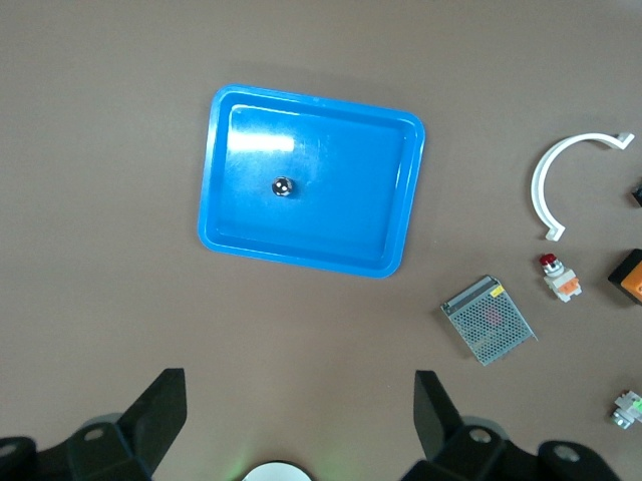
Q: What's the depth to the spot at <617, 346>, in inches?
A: About 26.7 in
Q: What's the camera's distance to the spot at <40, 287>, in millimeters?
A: About 675 mm
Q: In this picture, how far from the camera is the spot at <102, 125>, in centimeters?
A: About 63.1 cm
